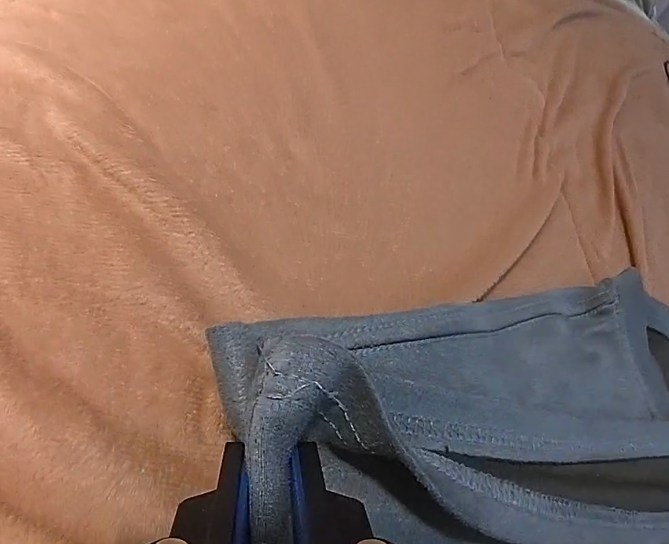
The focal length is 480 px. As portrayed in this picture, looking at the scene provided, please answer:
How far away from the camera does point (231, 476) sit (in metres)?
0.098

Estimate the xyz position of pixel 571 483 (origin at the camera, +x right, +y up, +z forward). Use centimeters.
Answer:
(9.7, -7.9, 16.3)

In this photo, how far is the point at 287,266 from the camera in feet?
0.589

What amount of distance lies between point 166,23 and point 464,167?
0.607 ft

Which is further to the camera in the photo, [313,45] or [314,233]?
[313,45]

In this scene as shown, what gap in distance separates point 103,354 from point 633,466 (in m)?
0.221

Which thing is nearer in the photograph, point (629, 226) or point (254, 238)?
point (254, 238)

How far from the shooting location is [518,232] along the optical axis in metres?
0.242

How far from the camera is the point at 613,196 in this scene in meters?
0.306

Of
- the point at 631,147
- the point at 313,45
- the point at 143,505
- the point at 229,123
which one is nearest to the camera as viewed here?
the point at 143,505

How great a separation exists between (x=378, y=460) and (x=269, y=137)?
14.6 cm

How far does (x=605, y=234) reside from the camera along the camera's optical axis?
10.93 inches

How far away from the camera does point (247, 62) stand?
0.241 m

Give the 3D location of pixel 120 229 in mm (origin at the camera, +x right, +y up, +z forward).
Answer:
(-77, 17, 164)

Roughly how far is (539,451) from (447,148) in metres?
0.165

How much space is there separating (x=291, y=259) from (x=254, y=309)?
27 millimetres

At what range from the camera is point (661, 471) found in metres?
0.178

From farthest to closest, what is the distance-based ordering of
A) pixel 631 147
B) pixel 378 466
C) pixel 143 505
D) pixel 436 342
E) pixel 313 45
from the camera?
pixel 631 147, pixel 313 45, pixel 436 342, pixel 378 466, pixel 143 505

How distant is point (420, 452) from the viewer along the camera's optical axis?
144 millimetres

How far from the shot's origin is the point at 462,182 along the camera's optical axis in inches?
9.68

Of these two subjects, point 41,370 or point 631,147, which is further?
point 631,147

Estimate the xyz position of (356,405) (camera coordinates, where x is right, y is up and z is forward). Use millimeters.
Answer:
(7, -37, 132)

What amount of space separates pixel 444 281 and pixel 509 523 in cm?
10.2
